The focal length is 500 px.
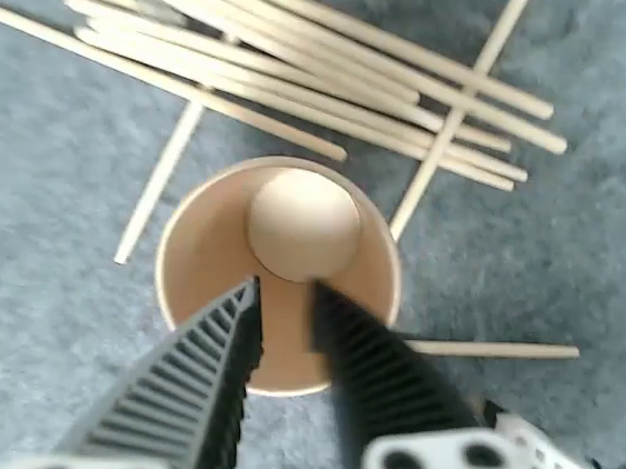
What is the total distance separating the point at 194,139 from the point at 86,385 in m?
0.14

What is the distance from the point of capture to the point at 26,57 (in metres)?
0.22

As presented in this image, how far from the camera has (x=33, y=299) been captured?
0.25 metres

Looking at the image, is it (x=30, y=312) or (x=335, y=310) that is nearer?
(x=335, y=310)

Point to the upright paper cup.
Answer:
[198, 268]

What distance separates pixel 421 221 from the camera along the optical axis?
0.22 meters

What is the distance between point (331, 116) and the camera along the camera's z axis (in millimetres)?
210

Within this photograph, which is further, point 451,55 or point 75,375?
point 75,375

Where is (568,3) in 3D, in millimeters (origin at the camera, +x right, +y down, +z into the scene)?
(97, -87, 192)

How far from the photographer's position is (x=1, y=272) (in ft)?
0.82

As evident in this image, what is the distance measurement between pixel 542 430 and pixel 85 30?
0.27 m

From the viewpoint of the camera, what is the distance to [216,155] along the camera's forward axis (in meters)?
0.22

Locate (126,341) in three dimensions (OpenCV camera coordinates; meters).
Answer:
(-0.093, 0.053, 0.250)

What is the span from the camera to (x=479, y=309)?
0.745 ft

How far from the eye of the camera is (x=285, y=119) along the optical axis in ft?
0.71

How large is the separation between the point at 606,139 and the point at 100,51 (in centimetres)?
21.2

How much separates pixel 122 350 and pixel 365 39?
0.609ft
